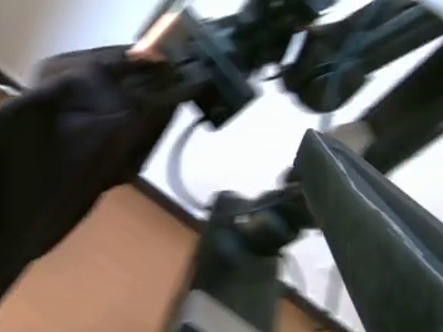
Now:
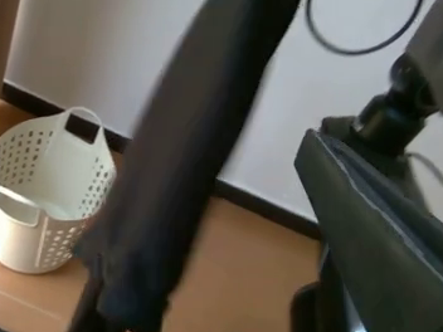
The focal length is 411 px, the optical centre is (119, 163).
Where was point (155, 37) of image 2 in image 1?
[108, 22]
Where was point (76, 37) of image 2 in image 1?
out of view
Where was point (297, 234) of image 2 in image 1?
hidden
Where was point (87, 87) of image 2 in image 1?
[30, 54]
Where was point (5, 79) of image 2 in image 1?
out of view
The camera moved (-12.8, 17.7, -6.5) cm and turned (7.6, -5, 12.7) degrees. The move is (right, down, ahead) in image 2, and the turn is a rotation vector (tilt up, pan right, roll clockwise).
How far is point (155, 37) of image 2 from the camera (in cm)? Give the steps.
Match in image 1: (108, 22)
Lens distortion: small
Corrected for the turn = (108, 22) rotated by (-7.6, 5, -12.7) degrees = (120, 82)
Shift in y = 82 - 37 = 45 px
Pixels from centre = 82 - 163 = -81 px
Depth = (focal length * move down - pixels from centre * move ahead) / shift = (411 * 17.7 - (-81) * (-6.5)) / 45 = (7274.7 - 526.5) / 45 = 6748.2 / 45 = 150.0 cm
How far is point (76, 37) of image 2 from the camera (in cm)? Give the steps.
Match in image 1: out of view, so can't triangulate
Depth by eye ≈ 157.5 cm
